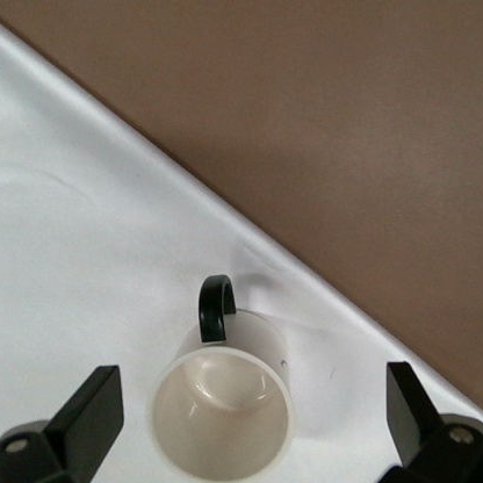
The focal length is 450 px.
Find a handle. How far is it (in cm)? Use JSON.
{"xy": [216, 294], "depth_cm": 29.6}
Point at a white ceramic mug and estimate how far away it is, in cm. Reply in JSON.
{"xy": [221, 413], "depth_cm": 36.0}
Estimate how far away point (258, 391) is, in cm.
36.6
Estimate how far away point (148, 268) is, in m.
0.357
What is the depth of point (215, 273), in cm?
35.7
